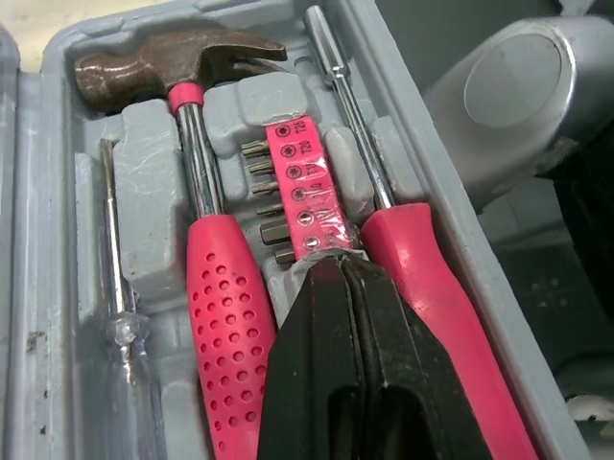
Input: The pink bit strip @ (293, 178) width? Answer in millimeters. Answer in JSON.
Output: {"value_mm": 16}
Input: Camera distance of the pink bit strip @ (293, 178)? Answer in millimeters. Answer in JSON.
Output: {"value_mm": 111}
Input: distance camera the hammer @ (201, 192)
Answer in millimeters. Answer in JSON.
Output: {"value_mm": 114}
Input: Tell me the distance between the hammer @ (201, 192) and the pink bit strip @ (293, 178). Answer in millimeters. Answer in JSON.
Output: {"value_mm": 28}
